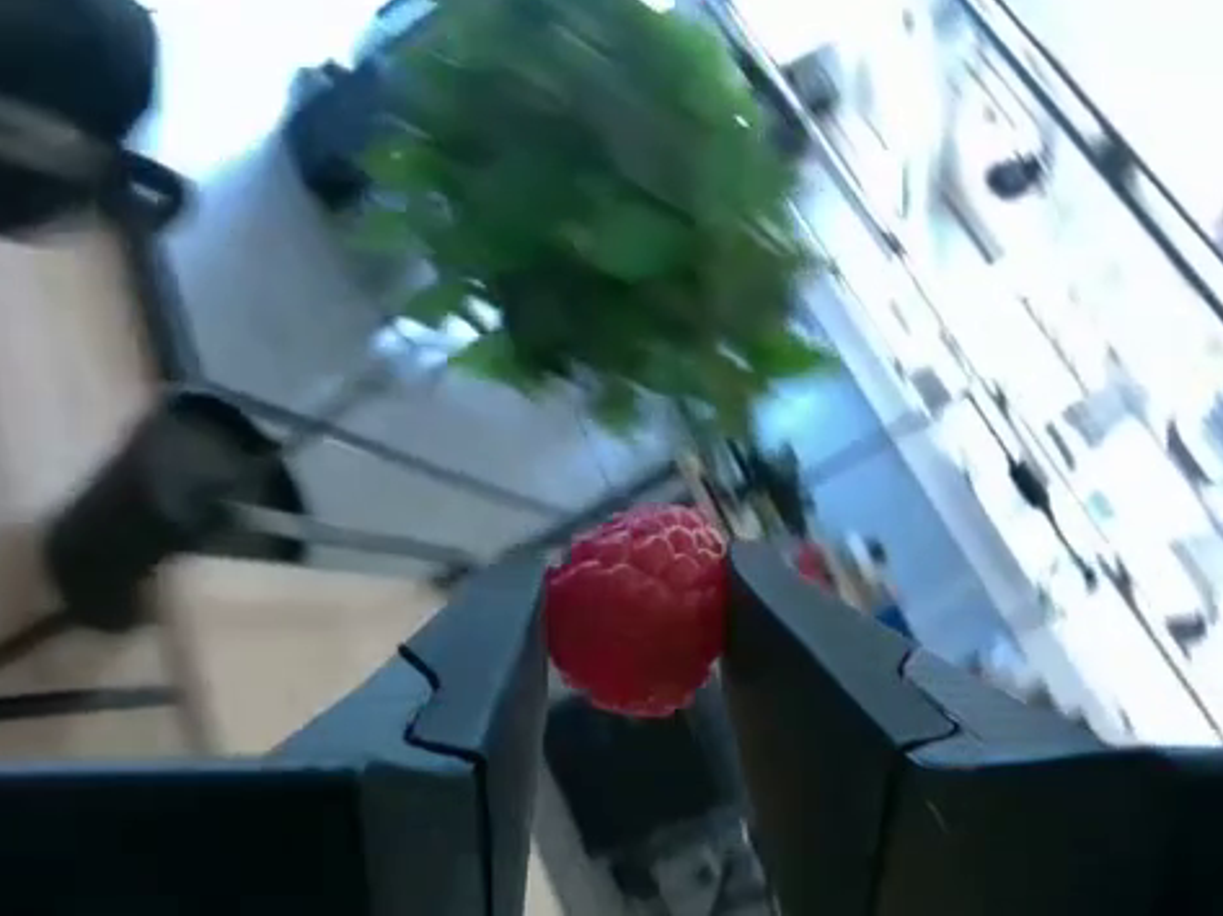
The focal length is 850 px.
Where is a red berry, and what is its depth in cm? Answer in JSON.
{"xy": [637, 580], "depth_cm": 9.8}
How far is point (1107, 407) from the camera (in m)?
3.491
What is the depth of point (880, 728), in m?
0.061
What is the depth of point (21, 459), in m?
0.458
